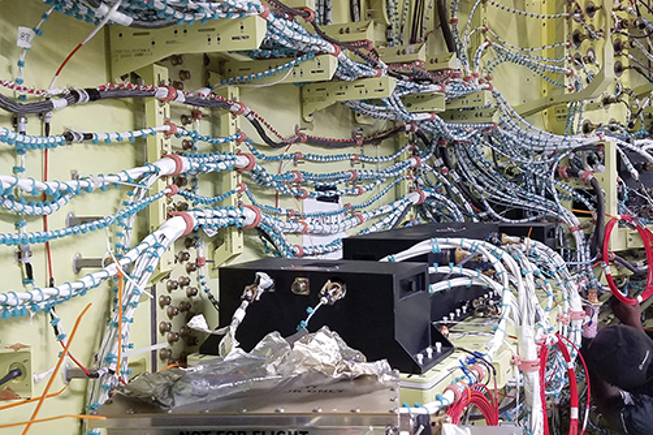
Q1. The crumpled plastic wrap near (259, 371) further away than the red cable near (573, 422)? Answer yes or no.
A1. no

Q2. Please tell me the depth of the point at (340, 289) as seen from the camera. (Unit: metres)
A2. roughly 1.712 m

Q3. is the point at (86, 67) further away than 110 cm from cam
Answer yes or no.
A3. yes

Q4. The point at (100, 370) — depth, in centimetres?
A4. roughly 169.5 cm

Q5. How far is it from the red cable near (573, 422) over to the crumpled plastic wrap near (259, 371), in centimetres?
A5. roughly 79.6 cm

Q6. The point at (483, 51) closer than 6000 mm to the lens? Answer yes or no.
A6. yes

